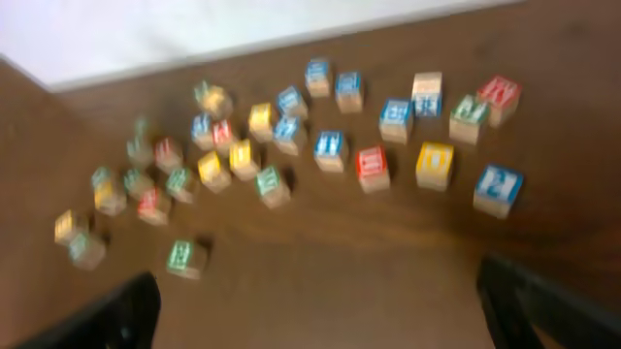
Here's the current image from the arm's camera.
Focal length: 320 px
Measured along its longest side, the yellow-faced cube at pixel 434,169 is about 4.5 centimetres.
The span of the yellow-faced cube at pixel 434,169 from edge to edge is 3.2 centimetres.
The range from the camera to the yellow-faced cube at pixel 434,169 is 30.3 centimetres.
